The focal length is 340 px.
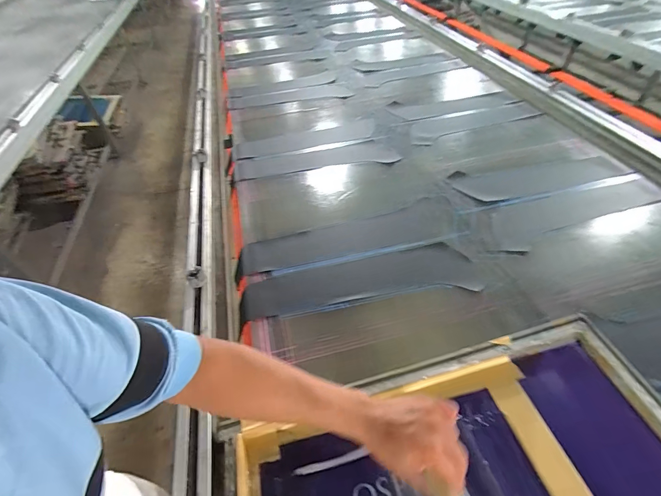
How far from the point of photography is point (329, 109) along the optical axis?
1.36m

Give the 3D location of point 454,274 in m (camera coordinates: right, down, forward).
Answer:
(0.271, 0.057, 0.735)

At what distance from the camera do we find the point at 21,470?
7.87 inches

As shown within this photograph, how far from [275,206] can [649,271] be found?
34.13 inches

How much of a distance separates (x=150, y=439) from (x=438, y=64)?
2004 mm

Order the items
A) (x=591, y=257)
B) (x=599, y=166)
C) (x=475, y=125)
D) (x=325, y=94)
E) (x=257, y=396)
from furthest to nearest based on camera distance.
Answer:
(x=325, y=94), (x=475, y=125), (x=599, y=166), (x=591, y=257), (x=257, y=396)

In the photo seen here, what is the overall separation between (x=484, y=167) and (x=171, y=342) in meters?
0.99

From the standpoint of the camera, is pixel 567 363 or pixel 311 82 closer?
pixel 567 363

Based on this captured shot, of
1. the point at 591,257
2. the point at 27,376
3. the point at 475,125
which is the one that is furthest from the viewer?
the point at 475,125

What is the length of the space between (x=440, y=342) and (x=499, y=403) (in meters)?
0.16

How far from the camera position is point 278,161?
3.554 ft

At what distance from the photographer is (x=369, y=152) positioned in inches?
43.62

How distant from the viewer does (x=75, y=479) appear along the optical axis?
247mm

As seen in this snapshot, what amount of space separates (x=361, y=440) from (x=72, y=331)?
310 millimetres

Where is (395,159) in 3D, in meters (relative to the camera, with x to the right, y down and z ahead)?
(0.207, -0.282, 1.075)

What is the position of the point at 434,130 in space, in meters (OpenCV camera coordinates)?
(0.364, -0.409, 1.176)

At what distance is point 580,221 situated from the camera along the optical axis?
0.83 metres

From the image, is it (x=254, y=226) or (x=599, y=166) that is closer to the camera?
(x=254, y=226)

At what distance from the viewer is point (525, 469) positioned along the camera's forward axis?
18.01 inches

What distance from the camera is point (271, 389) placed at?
1.220 ft

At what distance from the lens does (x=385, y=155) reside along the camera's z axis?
1.09 meters

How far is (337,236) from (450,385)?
44.2 centimetres

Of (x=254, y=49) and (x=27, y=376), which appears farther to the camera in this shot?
(x=254, y=49)
